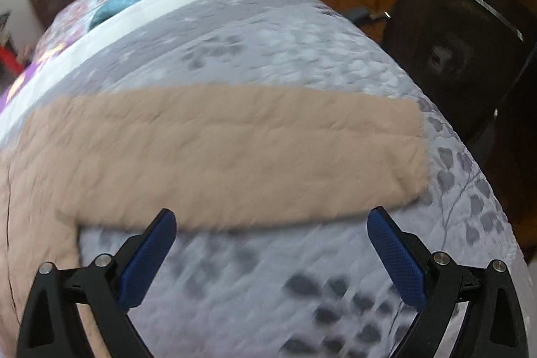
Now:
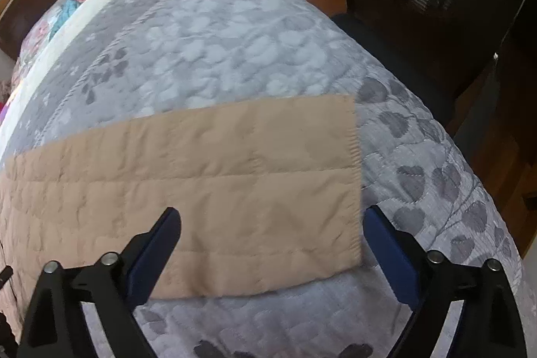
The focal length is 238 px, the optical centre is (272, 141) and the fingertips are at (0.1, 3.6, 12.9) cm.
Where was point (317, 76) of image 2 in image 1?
[393, 90]
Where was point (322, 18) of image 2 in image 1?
[391, 58]
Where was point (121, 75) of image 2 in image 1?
[237, 55]
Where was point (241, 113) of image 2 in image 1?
[352, 99]
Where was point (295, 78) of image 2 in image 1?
[381, 88]
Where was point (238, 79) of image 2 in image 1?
[344, 81]
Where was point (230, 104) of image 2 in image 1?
[344, 92]
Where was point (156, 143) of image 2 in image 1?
[290, 103]
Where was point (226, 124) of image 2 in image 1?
[345, 101]
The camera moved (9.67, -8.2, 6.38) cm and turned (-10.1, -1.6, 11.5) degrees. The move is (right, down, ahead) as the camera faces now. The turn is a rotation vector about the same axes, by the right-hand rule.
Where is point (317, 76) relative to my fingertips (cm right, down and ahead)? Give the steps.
In image 1: (393, 90)
Lens distortion: too large to triangulate
Estimated depth: about 16.3 cm
Right of the camera: about 3.2 cm
Down from the camera: about -4.6 cm
From the fingertips = (right, down, depth) - fingertips = (3.2, -4.6, 16.3) - (0.1, 3.6, 12.9) = (3.1, -8.2, 3.4) cm
Is that point where the fingertips would close? no
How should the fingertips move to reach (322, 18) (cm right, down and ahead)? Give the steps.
In image 1: (391, 58)
Lens distortion: too large to triangulate
Estimated depth: about 18.5 cm
Right of the camera: about 4.4 cm
Down from the camera: about -10.7 cm
From the fingertips = (right, down, depth) - fingertips = (4.4, -10.7, 18.5) - (0.1, 3.6, 12.9) = (4.3, -14.3, 5.6) cm
Is that point where the fingertips would close? no
